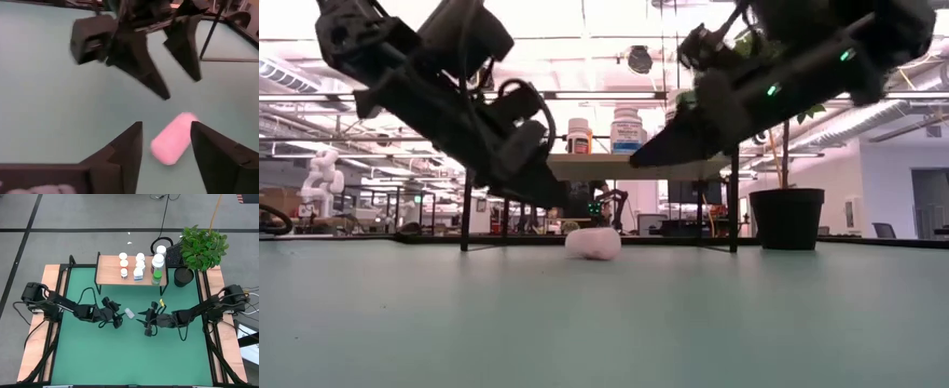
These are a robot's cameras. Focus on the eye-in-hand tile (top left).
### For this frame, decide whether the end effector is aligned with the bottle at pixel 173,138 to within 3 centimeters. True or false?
False

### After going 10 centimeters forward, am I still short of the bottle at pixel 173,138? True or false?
False

